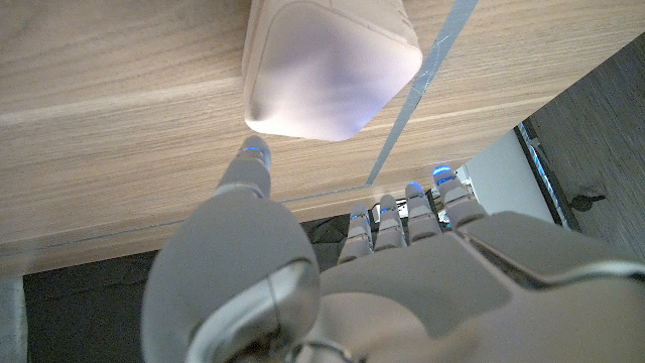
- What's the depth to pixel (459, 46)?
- Its depth is about 0.187 m.
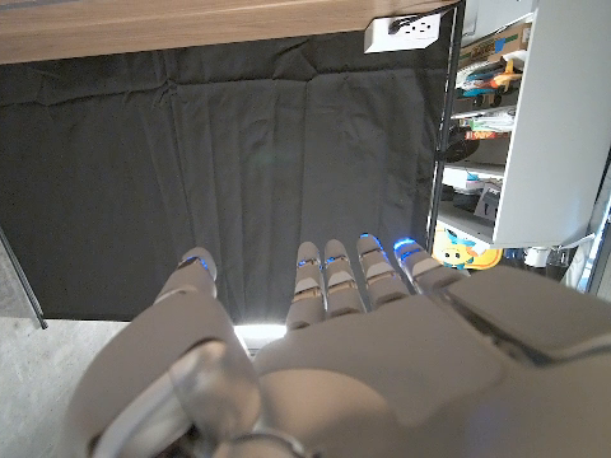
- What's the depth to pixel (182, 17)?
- Its depth is about 0.537 m.
